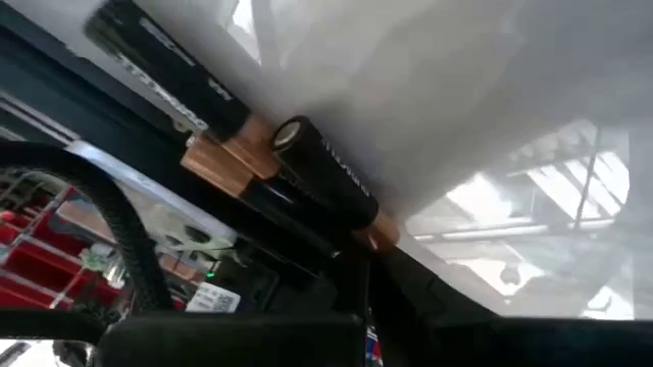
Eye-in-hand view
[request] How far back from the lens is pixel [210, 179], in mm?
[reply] Pixel [210, 179] sits about 79 millimetres away.
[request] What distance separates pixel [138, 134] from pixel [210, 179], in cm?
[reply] Looks like 2.5 centimetres.
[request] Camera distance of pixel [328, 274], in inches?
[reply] It's roughly 2.9 inches from the lens.
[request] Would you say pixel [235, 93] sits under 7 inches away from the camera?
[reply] Yes
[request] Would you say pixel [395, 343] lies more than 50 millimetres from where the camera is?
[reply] Yes
